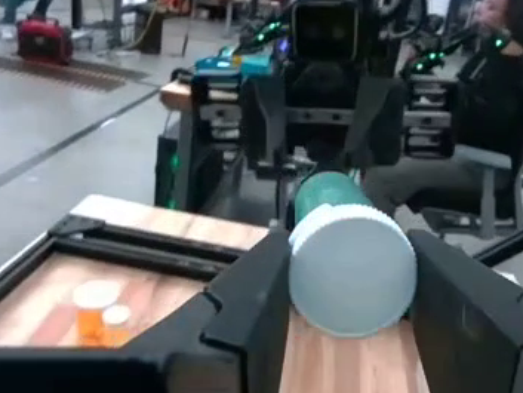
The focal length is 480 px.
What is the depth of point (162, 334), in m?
0.062
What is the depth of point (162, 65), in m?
5.251
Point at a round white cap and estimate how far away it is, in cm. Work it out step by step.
Location: (354, 254)
Endpoints: (352, 205), (352, 337)
Span in pixels = 337 - 205 = 132 px
Actual span: about 2.6 cm
Depth = focal length * actual span / span in pixels = 480 * 2.6 / 132 = 9.5 cm
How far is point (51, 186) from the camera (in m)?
2.614
